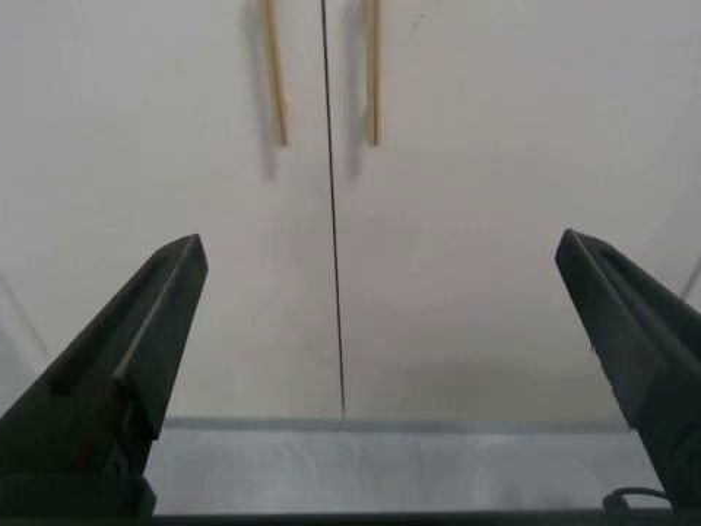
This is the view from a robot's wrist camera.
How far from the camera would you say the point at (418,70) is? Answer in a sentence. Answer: In camera coordinates, the point at (418,70) has a depth of 410 mm.
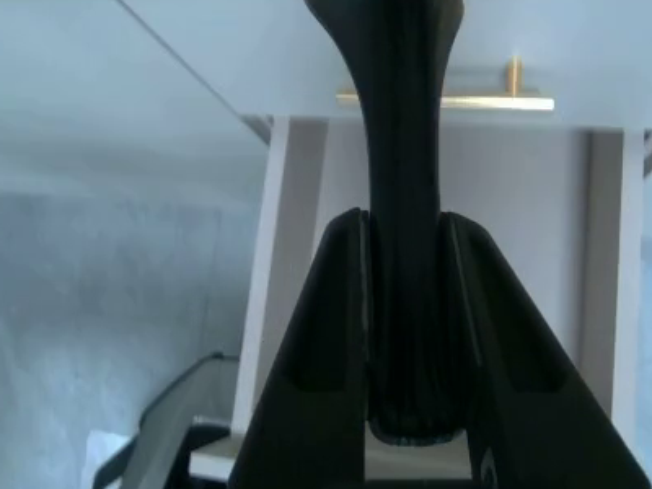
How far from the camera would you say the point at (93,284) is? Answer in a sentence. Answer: In camera coordinates, the point at (93,284) has a depth of 1185 mm.
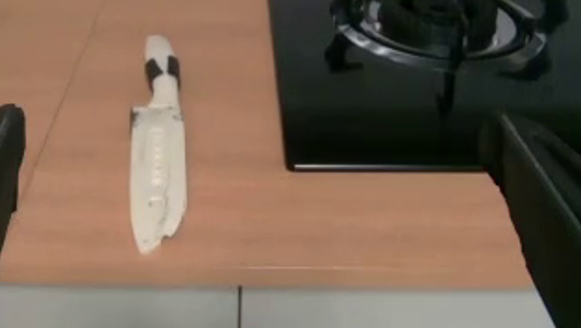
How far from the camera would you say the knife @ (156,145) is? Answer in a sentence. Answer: In camera coordinates, the knife @ (156,145) has a depth of 422 mm.
